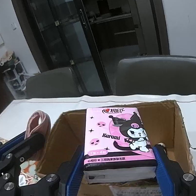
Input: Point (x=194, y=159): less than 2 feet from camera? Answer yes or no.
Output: yes
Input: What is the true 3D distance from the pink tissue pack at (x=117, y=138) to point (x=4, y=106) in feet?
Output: 7.6
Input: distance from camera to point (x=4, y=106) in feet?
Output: 6.3
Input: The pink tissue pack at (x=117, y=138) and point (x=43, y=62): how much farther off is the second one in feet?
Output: 5.8
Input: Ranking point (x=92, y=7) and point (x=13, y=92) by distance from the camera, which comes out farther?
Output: point (x=92, y=7)
